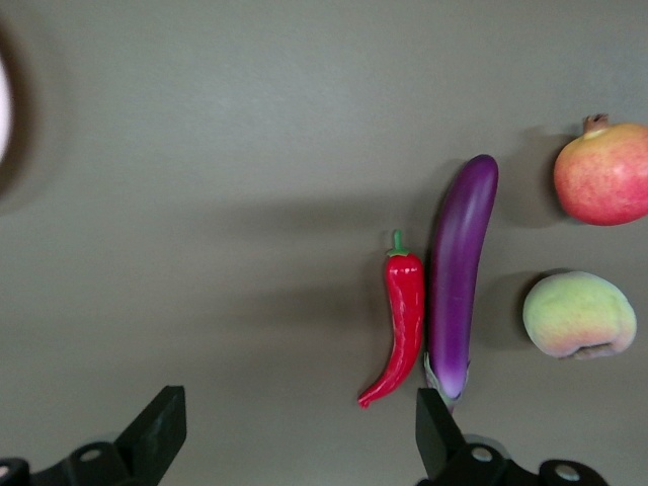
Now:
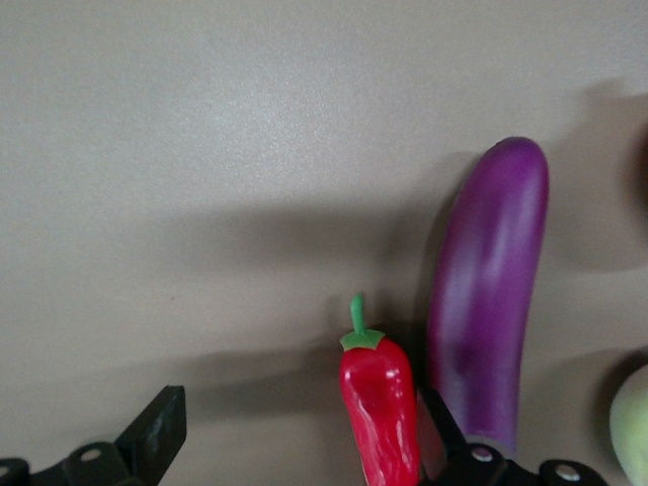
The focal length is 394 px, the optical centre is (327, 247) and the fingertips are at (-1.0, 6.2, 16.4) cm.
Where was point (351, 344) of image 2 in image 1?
[394, 253]
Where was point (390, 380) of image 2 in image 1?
[412, 273]
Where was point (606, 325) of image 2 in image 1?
[527, 257]
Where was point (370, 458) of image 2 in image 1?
[398, 314]
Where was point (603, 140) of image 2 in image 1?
[531, 157]
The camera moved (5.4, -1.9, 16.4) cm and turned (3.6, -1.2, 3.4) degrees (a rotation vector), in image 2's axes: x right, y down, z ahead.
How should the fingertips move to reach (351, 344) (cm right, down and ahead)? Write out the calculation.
In image 1: (394, 253)
Lens distortion: small
Without the rotation = (394, 253) rotated by (-3.6, 1.2, -3.4) degrees = (404, 274)
Shift in y = 274 - 344 = -70 px
Pixels from centre = 274 - 247 = 27 px
Depth = (focal length × move down - pixels from centre × move ahead) / shift = (394 × (-1.9) - 27 × 16.4) / (-70) = (-748.6 - 442.8) / (-70) = -1191.4 / (-70) = 17.0 cm
Right of the camera = (x - centre x) × depth / focal length = (351 - 327) × 17.0 / 394 = 1.0 cm
Down from the camera = (y - centre y) × depth / focal length = (344 - 247) × 17.0 / 394 = 4.2 cm
Offset = (right, down, depth) - fingertips = (1.0, 4.2, 17.0) - (-1.0, 6.2, 16.4) = (2.0, -2.0, 0.6) cm
Between the fingers? no
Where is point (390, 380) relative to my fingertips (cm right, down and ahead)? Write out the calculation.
In image 1: (412, 273)
Lens distortion: small
Without the rotation = (412, 273) rotated by (-3.6, 1.2, -3.4) degrees = (423, 293)
Shift in y = 293 - 380 = -87 px
Pixels from centre = 293 - 247 = 46 px
Depth = (focal length × move down - pixels from centre × move ahead) / shift = (394 × (-1.9) - 46 × 16.4) / (-87) = (-748.6 - 754.4) / (-87) = -1503 / (-87) = 17.3 cm
Right of the camera = (x - centre x) × depth / focal length = (390 - 327) × 17.3 / 394 = 2.8 cm
Down from the camera = (y - centre y) × depth / focal length = (380 - 247) × 17.3 / 394 = 5.8 cm
Offset = (right, down, depth) - fingertips = (2.8, 5.8, 17.3) - (-1.0, 6.2, 16.4) = (3.8, -0.4, 0.9) cm
Between the fingers? maybe
